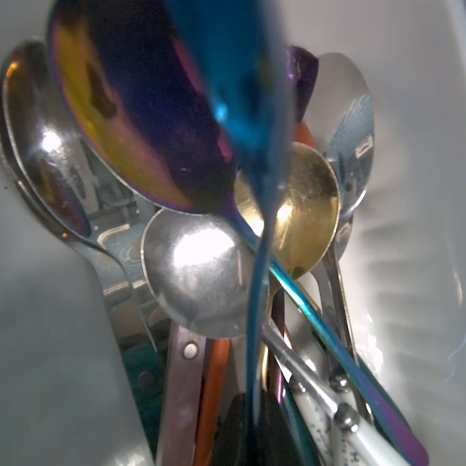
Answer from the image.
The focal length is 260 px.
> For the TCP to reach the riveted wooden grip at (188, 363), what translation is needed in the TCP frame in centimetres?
To get to the riveted wooden grip at (188, 363): 2.3 cm to the left, 1.4 cm up and 0.1 cm forward.
